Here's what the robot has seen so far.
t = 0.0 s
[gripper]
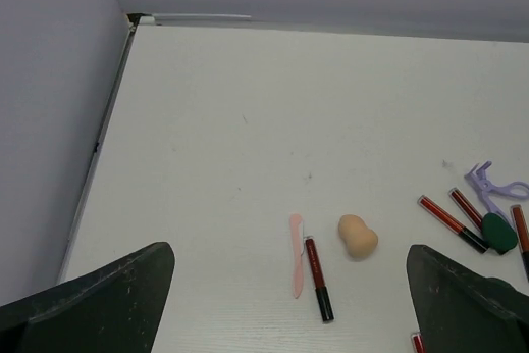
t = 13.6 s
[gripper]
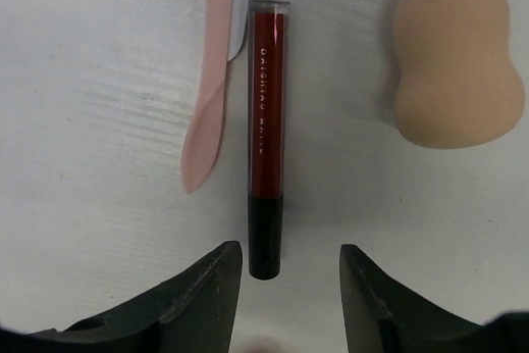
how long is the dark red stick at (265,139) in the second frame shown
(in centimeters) 10.2 cm
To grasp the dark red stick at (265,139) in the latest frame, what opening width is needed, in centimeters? 1.2 cm
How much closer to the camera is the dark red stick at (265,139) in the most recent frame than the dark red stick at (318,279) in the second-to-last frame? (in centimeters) 32.3 cm
